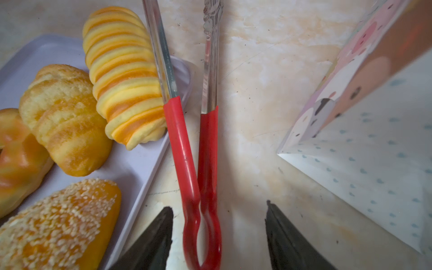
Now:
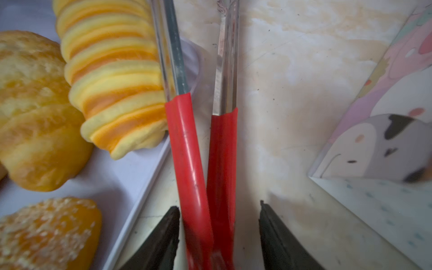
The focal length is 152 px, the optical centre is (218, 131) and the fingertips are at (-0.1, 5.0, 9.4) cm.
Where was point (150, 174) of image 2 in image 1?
[155, 161]
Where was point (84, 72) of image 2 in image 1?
[106, 88]
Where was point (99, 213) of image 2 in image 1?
[119, 190]
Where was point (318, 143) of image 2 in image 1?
[284, 128]
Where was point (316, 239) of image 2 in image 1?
[284, 201]
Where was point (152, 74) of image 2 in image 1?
[153, 86]
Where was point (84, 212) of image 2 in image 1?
[109, 187]
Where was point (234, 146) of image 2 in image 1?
[217, 134]
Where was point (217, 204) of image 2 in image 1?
[204, 178]
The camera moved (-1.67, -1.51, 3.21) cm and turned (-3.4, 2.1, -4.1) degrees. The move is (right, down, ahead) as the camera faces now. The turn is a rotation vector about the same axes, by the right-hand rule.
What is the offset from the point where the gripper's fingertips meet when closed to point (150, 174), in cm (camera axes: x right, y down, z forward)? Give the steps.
Same point in image 1: (155, 161)
Lens distortion: small
Corrected for the turn = (155, 161) rotated by (3.4, -2.1, 4.1) degrees = (147, 147)
Shift in y = 147 − 174 = -27 px
Pixels from centre = 147 − 131 = 16 px
Depth = (focal length × move down − pixels from centre × move ahead) / shift = (152 × (-1.51) − 16 × 3.21) / (-27) = (-229.52 − 51.36) / (-27) = -280.88 / (-27) = 10.4 cm
Right of the camera ≈ -4.7 cm
Down from the camera ≈ 2.7 cm
Offset = (right, down, depth) − fingertips = (-4.7, 2.7, 10.4) − (-0.1, 5.0, 9.4) = (-4.6, -2.3, 1.0) cm
Is that point where the fingertips would close? no
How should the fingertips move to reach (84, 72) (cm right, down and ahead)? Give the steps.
Same point in image 1: (106, 88)
Lens distortion: small
Corrected for the turn = (106, 88) rotated by (3.4, -2.1, 4.1) degrees = (99, 68)
Shift in x = 99 − 84 = 15 px
Pixels from centre = 99 − 218 = -119 px
Depth = (focal length × move right − pixels from centre × move ahead) / shift = (152 × (-1.67) − (-119) × 3.21) / 15 = (-253.84 − (-381.99)) / 15 = 128.15 / 15 = 8.5 cm
Right of the camera = (x − centre x) × depth / focal length = (84 − 218) × 8.5 / 152 = -7.5 cm
Down from the camera = (y − centre y) × depth / focal length = (72 − 131) × 8.5 / 152 = -3.3 cm
Offset = (right, down, depth) − fingertips = (-7.5, -3.3, 8.5) − (-0.1, 5.0, 9.4) = (-7.4, -8.3, -0.9) cm
Is that point where the fingertips would close? no
